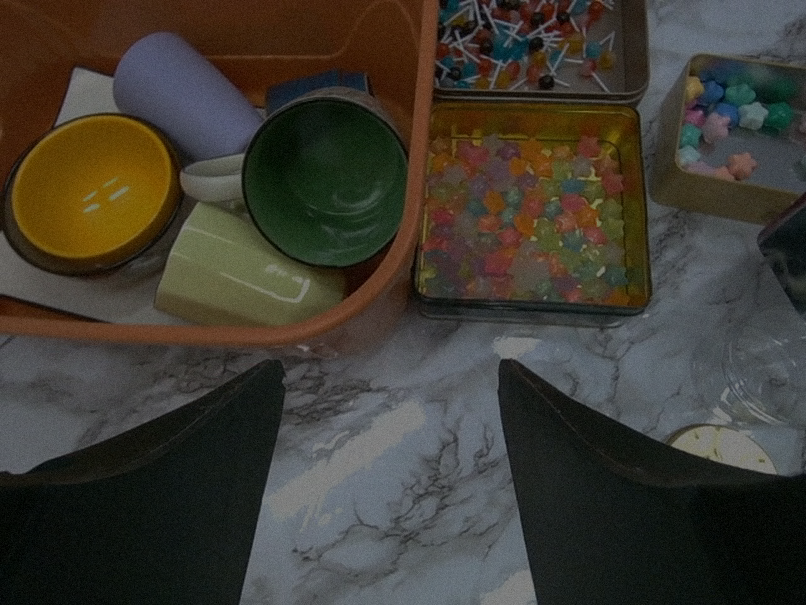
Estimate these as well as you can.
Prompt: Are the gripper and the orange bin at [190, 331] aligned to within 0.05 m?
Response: no

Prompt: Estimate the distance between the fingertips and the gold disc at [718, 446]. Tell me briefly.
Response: 0.320 m from the fingertips.

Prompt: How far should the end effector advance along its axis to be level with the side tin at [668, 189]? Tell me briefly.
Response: I'd say 0.248 m.

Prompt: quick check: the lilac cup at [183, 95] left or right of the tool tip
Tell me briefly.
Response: That's left.

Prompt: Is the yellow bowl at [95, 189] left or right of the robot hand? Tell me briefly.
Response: I'd say left.

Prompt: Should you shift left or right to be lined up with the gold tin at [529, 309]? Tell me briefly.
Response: Should be right.

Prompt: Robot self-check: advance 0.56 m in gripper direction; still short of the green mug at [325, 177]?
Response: no

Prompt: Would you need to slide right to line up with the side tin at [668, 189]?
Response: yes

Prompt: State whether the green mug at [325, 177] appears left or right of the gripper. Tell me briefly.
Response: That's left.

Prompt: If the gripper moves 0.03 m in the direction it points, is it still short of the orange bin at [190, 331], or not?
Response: yes

